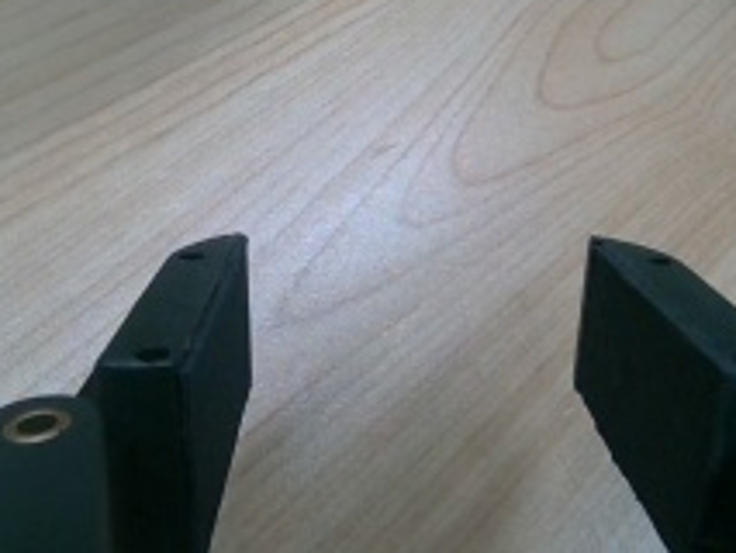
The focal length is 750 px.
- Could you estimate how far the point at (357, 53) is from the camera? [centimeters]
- About 16 centimeters
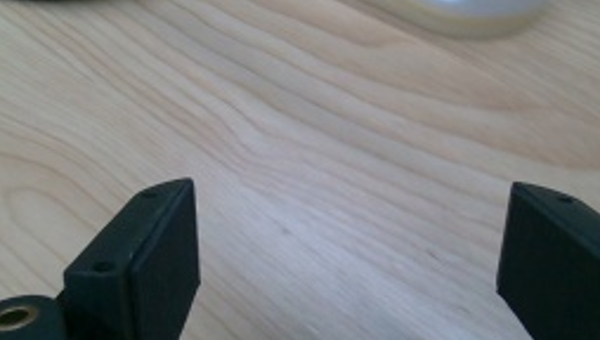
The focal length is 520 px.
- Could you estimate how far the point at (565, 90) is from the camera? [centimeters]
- About 17 centimeters
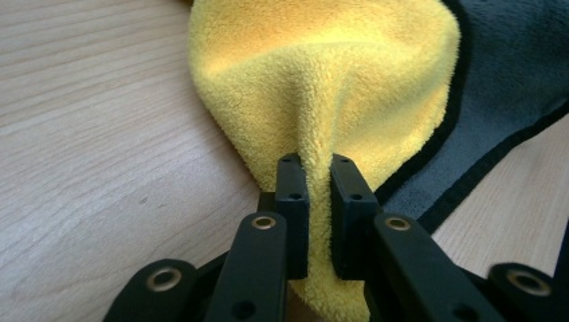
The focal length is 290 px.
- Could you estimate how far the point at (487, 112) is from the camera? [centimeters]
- About 20 centimeters
